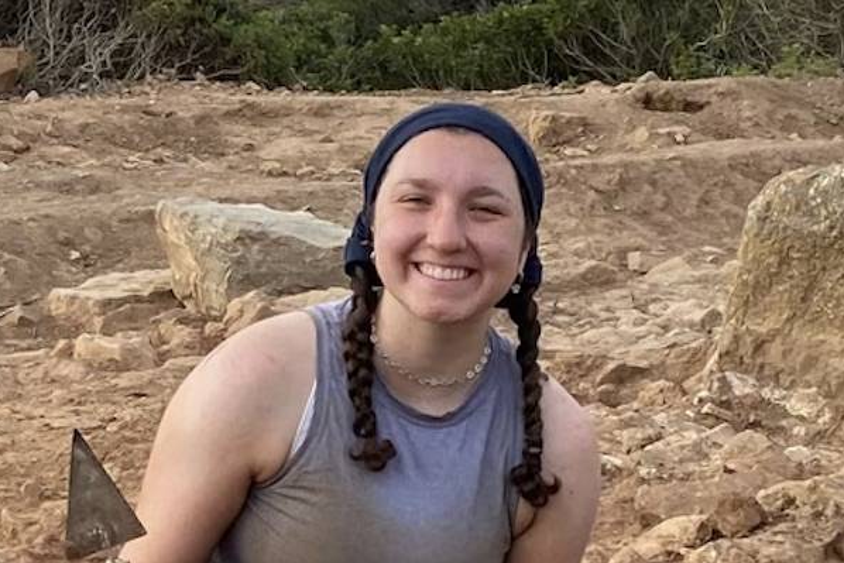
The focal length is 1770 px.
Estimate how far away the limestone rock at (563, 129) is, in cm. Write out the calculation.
Endpoints: (526, 128), (591, 128)
Physical span ≈ 35.1 cm
Span in the image = 591 - 526 = 65 px
Distance = focal length · physical span / span in the image = 1770 · 35.1 / 65 = 955.8 cm
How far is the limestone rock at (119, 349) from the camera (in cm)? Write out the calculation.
Endpoints: (71, 350), (157, 354)
Physical span ≈ 28.1 cm
Span in the image = √((157 - 71)² + (354 - 350)²) = 86 px
Distance = focal length · physical span / span in the image = 1770 · 28.1 / 86 = 578.3 cm
